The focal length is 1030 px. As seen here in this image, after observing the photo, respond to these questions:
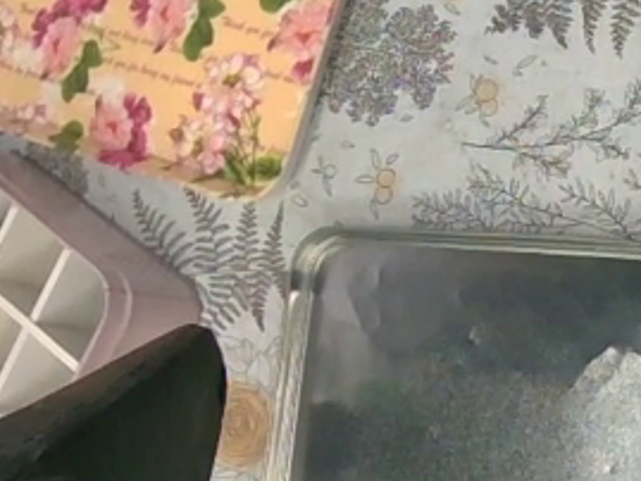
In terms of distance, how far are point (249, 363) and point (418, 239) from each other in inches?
4.14

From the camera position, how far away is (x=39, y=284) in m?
0.53

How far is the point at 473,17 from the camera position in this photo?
1.494ft

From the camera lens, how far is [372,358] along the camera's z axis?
46.0 centimetres

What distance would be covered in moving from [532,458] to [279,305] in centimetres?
14.6

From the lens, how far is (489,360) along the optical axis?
0.42 metres

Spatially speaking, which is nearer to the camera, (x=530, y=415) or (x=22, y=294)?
(x=530, y=415)

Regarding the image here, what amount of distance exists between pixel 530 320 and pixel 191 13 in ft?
0.82

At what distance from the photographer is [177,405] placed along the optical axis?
0.446 feet

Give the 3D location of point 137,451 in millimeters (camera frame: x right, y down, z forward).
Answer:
(-20, 24, 123)

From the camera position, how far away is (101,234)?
534 millimetres

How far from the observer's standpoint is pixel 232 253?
516mm

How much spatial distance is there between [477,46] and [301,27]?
0.10m

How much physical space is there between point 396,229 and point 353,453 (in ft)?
0.33

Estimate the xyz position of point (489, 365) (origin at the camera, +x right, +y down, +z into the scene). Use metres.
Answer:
(0.071, 0.052, 0.425)

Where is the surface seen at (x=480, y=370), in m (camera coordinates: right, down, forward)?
(0.067, 0.054, 0.427)

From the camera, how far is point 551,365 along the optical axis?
40.8 centimetres

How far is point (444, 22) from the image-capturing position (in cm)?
46.4

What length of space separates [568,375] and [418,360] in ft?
0.23
